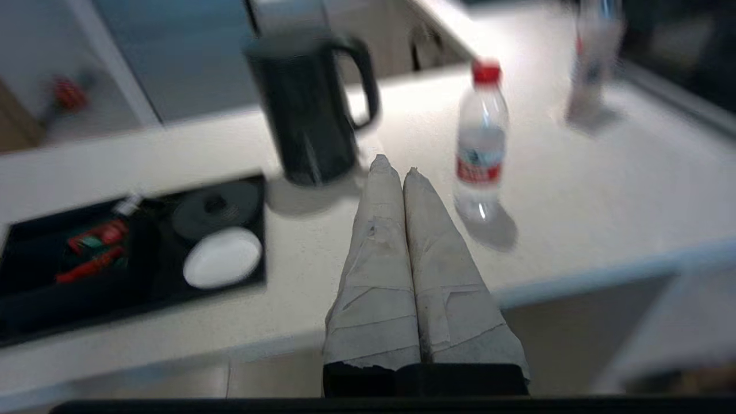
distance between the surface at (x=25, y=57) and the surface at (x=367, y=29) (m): 2.3
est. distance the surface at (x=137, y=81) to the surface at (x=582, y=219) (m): 1.9
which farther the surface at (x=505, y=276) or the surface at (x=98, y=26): surface at (x=98, y=26)
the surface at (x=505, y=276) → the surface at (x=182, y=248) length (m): 0.5
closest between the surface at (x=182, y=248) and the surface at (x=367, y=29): surface at (x=182, y=248)
